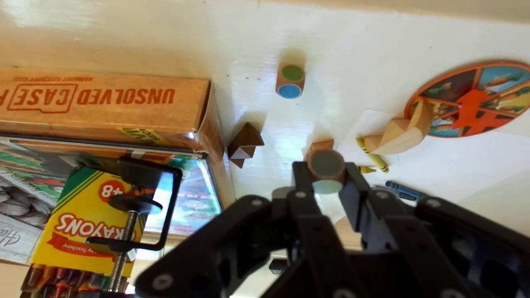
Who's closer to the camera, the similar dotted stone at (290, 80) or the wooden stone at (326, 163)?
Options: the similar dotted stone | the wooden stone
the wooden stone
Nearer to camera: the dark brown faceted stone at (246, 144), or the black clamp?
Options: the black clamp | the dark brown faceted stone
the black clamp
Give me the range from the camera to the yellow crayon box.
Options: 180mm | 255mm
255mm
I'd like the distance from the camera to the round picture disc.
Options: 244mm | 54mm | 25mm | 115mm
244mm
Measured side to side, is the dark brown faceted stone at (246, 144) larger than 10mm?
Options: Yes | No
Yes
